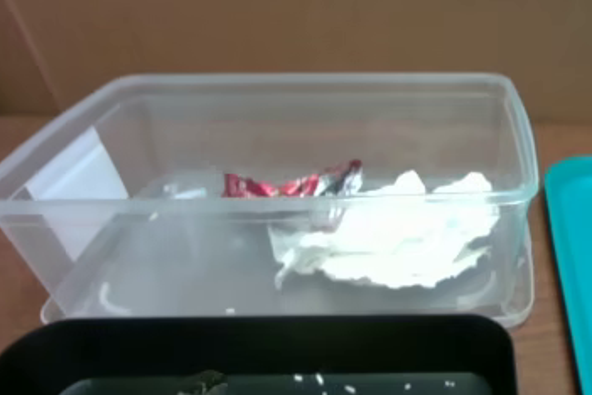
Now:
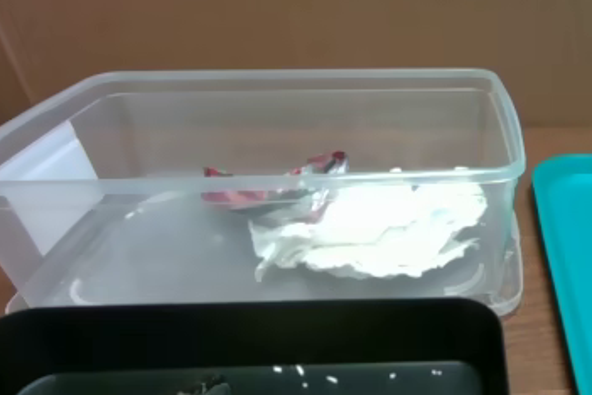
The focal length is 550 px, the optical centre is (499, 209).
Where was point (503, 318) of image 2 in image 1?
[513, 329]
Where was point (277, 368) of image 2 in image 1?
[298, 377]
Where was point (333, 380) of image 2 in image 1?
[351, 390]
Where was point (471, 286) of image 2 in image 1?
[483, 295]
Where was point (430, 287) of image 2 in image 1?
[444, 298]
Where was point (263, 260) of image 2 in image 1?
[283, 267]
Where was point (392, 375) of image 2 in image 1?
[407, 386]
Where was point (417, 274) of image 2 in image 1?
[431, 284]
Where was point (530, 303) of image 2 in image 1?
[540, 312]
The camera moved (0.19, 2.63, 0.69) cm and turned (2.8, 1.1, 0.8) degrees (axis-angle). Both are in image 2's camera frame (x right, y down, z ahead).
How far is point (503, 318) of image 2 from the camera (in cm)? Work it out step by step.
Same point in image 1: (513, 329)
Lens distortion: small
Without the rotation = (513, 329) rotated by (-2.8, -1.1, -0.8) degrees = (504, 357)
Parallax in y = 357 - 318 = 39 px
Pixels from centre = 357 - 209 = 148 px
Depth = (focal length * move down - pixels from centre * move ahead) / parallax = (550 * 2.63 - 148 * 0.69) / 39 = (1446.5 - 102.12) / 39 = 1344.38 / 39 = 34.5 cm
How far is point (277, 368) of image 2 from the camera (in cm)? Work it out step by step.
Same point in image 1: (298, 377)
Lens distortion: small
Without the rotation = (298, 377) rotated by (-2.8, -1.1, -0.8) degrees = (285, 411)
Parallax in y = 411 - 368 = 43 px
Pixels from centre = 411 - 209 = 202 px
Depth = (focal length * move down - pixels from centre * move ahead) / parallax = (550 * 2.63 - 202 * 0.69) / 43 = (1446.5 - 139.38) / 43 = 1307.12 / 43 = 30.4 cm
